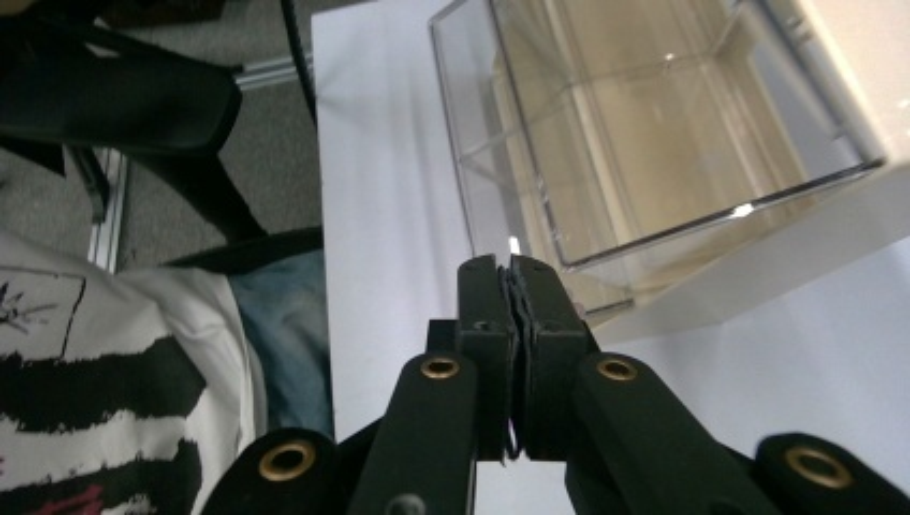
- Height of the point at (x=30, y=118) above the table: 5.1 cm.
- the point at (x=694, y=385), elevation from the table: 0.0 cm.
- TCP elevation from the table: 25.6 cm.
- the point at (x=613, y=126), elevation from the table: 13.3 cm.
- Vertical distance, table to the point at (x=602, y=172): 13.2 cm.
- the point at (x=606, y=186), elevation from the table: 13.2 cm.
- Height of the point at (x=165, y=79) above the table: 5.0 cm.
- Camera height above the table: 36.5 cm.
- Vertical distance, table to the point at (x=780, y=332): 0.0 cm.
